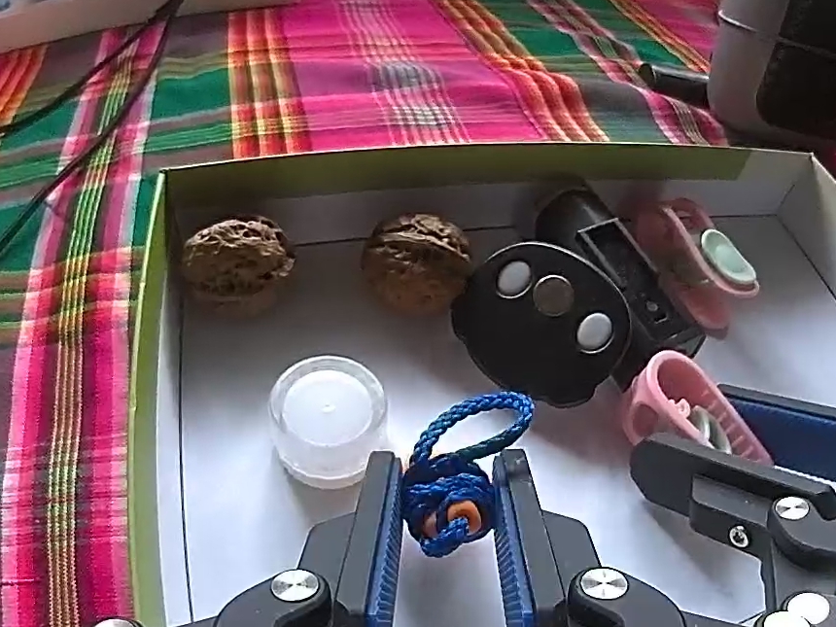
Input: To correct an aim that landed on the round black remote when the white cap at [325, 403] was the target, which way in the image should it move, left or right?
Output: left
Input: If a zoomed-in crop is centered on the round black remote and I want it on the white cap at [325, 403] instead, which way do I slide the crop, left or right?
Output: left
